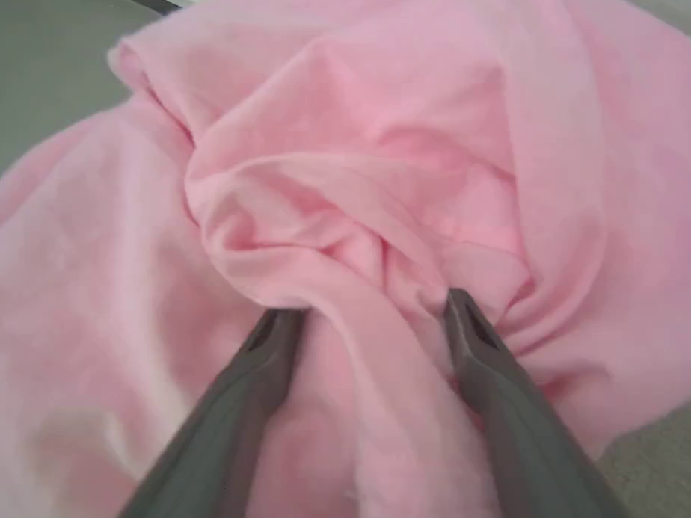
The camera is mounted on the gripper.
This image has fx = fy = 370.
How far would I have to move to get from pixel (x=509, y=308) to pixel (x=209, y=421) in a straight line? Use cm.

7.2 cm.

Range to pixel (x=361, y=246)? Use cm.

9.6 cm.

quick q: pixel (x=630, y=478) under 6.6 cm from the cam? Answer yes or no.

No.

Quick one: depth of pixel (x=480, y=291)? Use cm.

9.3 cm.

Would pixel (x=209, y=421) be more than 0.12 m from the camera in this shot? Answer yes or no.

No.

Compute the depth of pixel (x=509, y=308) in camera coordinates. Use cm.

9.2 cm.

